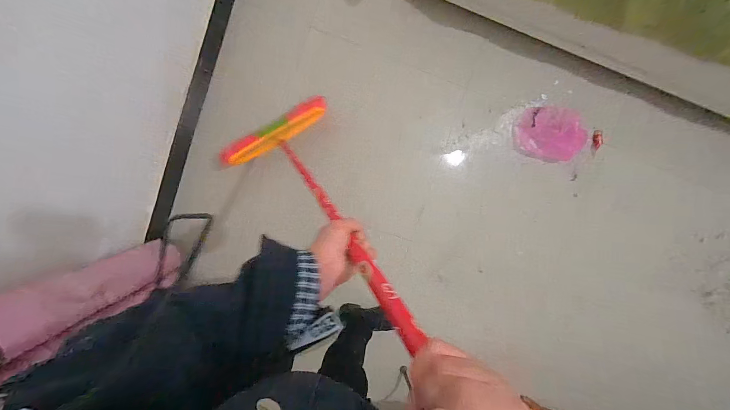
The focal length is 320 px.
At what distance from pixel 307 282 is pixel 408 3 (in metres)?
1.114

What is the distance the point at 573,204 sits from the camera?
1242 millimetres

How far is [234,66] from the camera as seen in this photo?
44.89 inches

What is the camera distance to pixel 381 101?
4.127ft

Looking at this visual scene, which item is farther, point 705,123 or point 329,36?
point 705,123

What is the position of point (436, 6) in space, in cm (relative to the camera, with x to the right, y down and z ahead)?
(24.8, -69.2, 111.3)

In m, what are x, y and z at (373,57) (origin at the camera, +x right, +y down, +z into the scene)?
(0.031, -0.570, 1.232)

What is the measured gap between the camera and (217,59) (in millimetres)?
1114

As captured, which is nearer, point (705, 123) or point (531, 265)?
point (531, 265)

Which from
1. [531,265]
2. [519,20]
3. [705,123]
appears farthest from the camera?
[705,123]

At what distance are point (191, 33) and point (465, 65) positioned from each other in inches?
36.35

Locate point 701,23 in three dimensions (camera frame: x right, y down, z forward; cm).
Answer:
(77.4, -41.8, 73.7)

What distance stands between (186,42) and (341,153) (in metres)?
0.636

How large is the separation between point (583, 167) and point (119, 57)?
1497mm

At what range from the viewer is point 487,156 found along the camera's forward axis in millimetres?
1211

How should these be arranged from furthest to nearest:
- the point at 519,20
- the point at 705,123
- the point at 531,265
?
the point at 705,123
the point at 531,265
the point at 519,20

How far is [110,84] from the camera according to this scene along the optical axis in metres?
0.733

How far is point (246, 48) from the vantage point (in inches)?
44.63

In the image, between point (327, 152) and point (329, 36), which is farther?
point (327, 152)

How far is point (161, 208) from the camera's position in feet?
3.454

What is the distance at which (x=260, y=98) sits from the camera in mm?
1207

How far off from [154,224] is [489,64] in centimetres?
127.9

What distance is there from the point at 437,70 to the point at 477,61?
0.478ft
